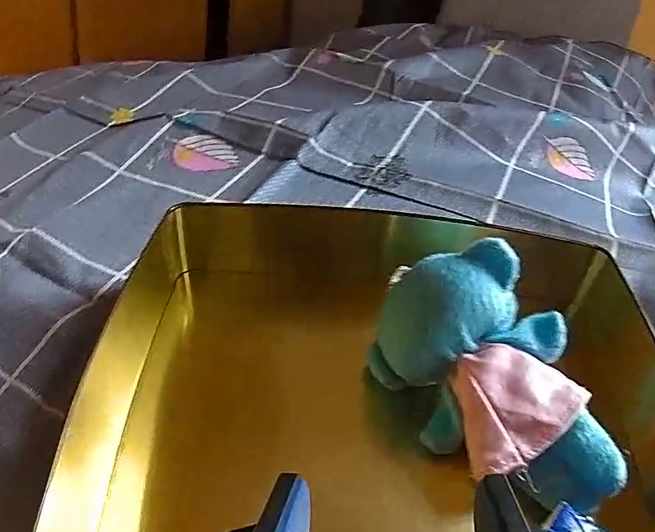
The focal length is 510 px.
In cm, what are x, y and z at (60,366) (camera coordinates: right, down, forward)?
(-15.5, 5.1, 26.0)

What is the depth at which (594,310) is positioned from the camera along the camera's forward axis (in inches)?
11.56

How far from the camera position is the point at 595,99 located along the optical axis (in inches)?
24.68

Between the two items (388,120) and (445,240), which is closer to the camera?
(445,240)

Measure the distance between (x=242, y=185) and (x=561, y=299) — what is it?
0.266m

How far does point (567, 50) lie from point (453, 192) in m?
0.512

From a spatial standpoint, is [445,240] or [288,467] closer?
[288,467]

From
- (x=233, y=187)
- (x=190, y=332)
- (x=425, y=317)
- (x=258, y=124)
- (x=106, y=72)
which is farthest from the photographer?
(x=106, y=72)

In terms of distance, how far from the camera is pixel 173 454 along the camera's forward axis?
227 millimetres

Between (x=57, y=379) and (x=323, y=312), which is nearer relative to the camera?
(x=57, y=379)

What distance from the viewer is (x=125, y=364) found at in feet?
0.778

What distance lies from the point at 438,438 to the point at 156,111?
0.464 metres

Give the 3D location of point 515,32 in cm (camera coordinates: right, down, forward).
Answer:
(35.9, -48.8, 90.1)

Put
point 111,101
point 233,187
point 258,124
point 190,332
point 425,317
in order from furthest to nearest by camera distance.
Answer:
point 111,101
point 258,124
point 233,187
point 190,332
point 425,317

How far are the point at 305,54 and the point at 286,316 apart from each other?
47.0cm

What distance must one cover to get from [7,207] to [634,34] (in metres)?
1.037

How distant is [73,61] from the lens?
0.795 meters

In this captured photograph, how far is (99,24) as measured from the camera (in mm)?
811

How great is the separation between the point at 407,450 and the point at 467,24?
960mm

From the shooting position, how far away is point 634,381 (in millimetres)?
241

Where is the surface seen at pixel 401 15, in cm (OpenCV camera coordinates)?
(14.9, -57.9, 105.0)

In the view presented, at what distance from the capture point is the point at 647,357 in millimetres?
233

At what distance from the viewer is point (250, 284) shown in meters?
0.320
